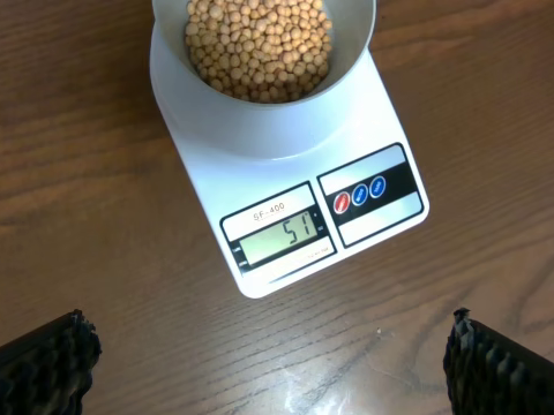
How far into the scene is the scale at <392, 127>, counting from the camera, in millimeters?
268
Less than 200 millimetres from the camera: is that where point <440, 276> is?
No.
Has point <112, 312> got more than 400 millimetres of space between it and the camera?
No.
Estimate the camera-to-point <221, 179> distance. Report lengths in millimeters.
249
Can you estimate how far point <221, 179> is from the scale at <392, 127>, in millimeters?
127
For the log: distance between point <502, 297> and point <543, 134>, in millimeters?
139
